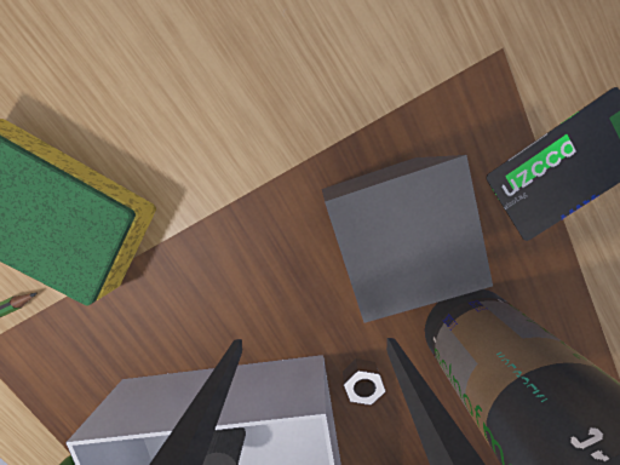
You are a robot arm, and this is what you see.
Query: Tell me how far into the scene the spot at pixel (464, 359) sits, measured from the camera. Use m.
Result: 0.155
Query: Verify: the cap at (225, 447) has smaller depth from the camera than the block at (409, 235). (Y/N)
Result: N
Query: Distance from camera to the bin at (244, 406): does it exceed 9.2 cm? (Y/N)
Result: Y
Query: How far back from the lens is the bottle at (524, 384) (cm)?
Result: 12.1
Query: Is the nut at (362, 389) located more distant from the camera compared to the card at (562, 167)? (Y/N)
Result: Y
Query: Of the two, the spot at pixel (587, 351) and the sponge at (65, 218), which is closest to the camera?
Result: sponge at (65, 218)
